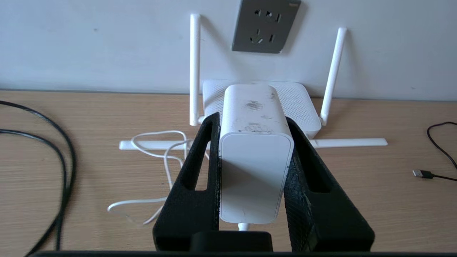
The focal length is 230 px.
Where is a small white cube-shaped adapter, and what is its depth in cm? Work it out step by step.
Position in the image: (256, 141)
Opposite edges: (219, 153), (291, 153)
Size in pixels = 291 - 219 = 72 px
Physical size: about 3.0 cm
Distance from the camera = focal length * physical size / size in pixels = 230 * 3.0 / 72 = 9.6 cm
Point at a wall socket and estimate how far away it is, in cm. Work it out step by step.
Position in the image: (265, 15)
Opposite edges: (237, 23), (291, 27)
Size in pixels = sqrt((291 - 237)^2 + (27 - 23)^2) = 54 px
Physical size: about 8.7 cm
Distance from the camera = focal length * physical size / size in pixels = 230 * 8.7 / 54 = 37.1 cm
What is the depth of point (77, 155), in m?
0.37
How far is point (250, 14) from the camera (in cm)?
33.8
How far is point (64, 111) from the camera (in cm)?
41.0
